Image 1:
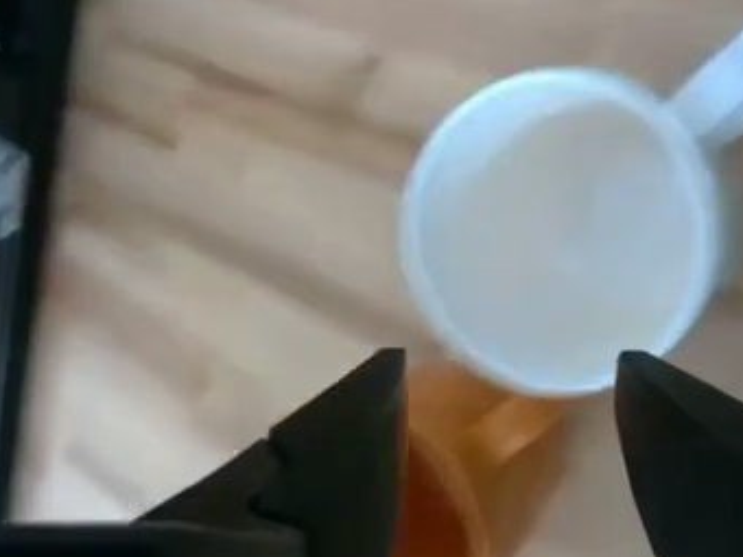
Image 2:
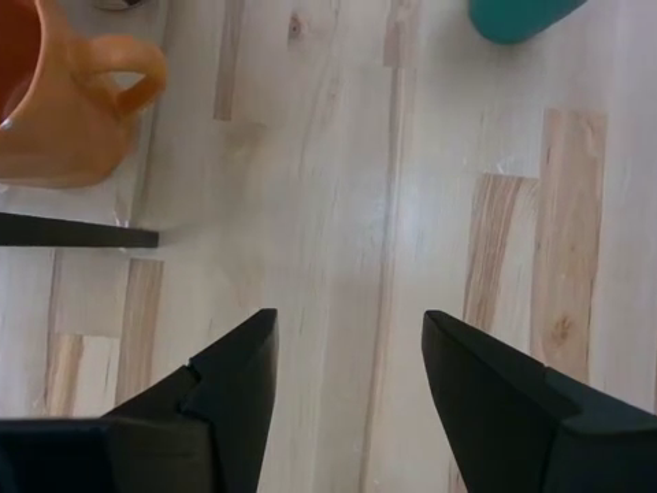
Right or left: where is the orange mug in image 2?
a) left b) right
a
